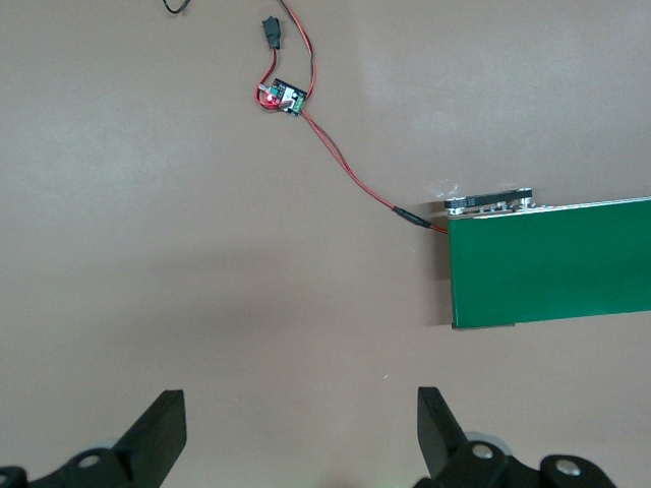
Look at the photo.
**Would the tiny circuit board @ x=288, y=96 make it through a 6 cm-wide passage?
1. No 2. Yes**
2

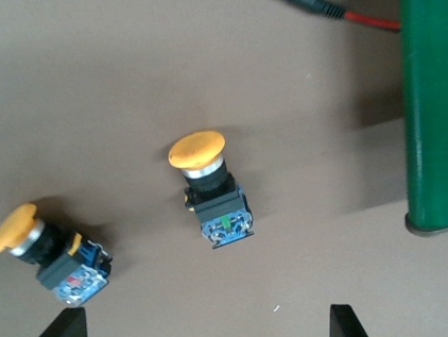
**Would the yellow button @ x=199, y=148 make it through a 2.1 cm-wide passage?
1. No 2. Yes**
1

